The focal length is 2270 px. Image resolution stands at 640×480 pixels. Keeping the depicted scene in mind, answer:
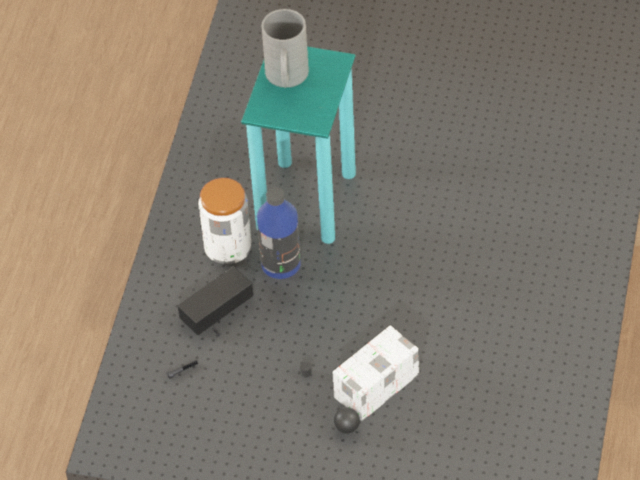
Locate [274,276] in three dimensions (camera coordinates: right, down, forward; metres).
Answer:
(-0.078, 0.062, 3.889)

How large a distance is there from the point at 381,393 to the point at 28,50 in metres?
1.89

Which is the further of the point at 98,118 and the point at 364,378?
the point at 98,118

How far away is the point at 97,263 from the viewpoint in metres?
4.88

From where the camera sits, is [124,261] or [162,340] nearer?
[162,340]

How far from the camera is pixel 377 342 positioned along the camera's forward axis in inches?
146.00

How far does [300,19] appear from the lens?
12.186 ft

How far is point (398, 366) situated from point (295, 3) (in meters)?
0.91

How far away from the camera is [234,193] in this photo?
150.54 inches

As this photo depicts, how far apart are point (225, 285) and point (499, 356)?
0.48m

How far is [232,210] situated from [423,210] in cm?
36.8

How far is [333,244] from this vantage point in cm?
393.3

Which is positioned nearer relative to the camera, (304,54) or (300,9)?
(304,54)

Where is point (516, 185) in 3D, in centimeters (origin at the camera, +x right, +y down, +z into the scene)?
(34.6, -9.6, 399.8)

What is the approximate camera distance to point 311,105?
147.12 inches

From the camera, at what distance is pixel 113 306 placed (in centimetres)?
480.7

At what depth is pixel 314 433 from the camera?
3.69 meters
